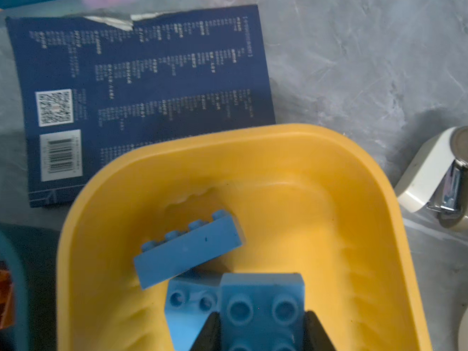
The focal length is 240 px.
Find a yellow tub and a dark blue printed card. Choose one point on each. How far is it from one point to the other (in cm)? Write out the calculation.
Yellow tub: pixel (231, 141), depth ~ 11.8 cm
Dark blue printed card: pixel (140, 79), depth ~ 18.2 cm
Offset across the image ~ 9.8 cm
Depth offset = 18.2 - 11.8 = 6.4 cm
Total distance = sqrt(offset across the image**2 + depth offset**2) = sqrt(9.8**2 + 6.4**2) = 11.7 cm
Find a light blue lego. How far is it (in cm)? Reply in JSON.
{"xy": [261, 296], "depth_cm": 8.3}
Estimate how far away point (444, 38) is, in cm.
20.3
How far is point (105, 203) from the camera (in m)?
0.129
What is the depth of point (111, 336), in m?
0.131
